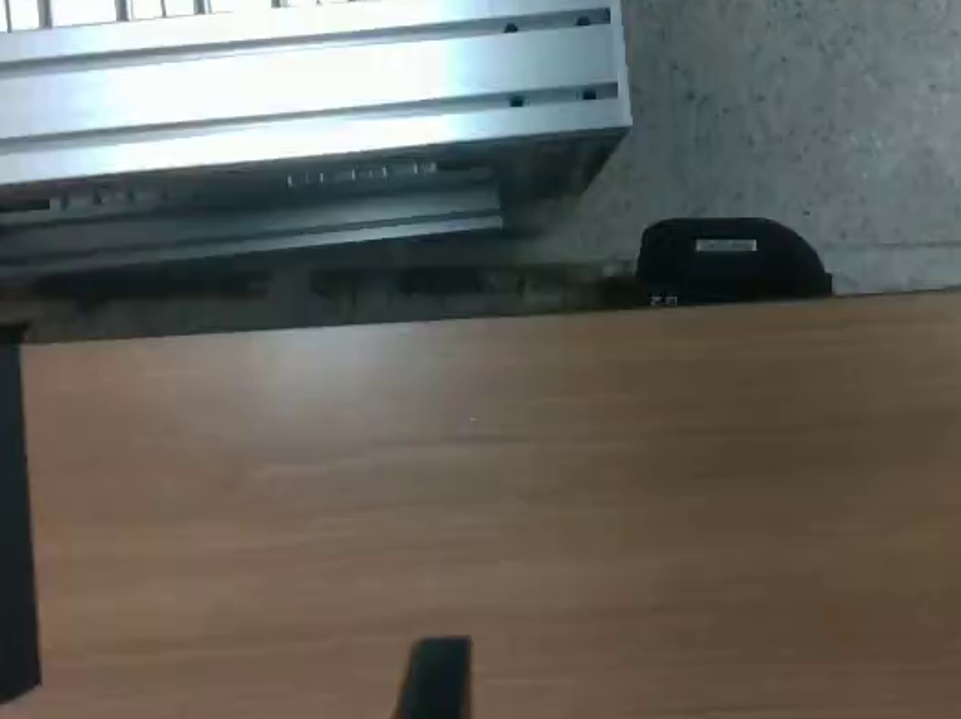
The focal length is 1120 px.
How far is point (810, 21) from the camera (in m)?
1.23
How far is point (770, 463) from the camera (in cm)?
51.3
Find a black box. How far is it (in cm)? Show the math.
Position in the image: (725, 259)
Edge pixels: (637, 261), (821, 261)
Size in the image = 821 - 637 = 184 px
Actual size ≈ 13.8 cm
Depth = focal length × actual size / size in the image = 1120 × 13.8 / 184 = 84.0 cm
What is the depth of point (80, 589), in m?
0.50
